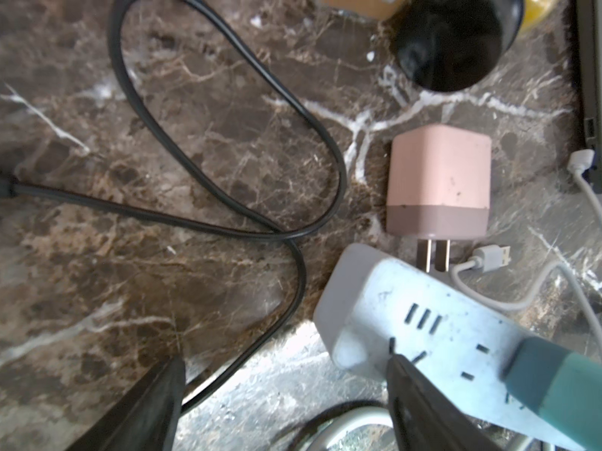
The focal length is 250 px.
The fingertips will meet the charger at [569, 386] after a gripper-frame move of 10.3 cm right, 0.1 cm down and 0.6 cm back.
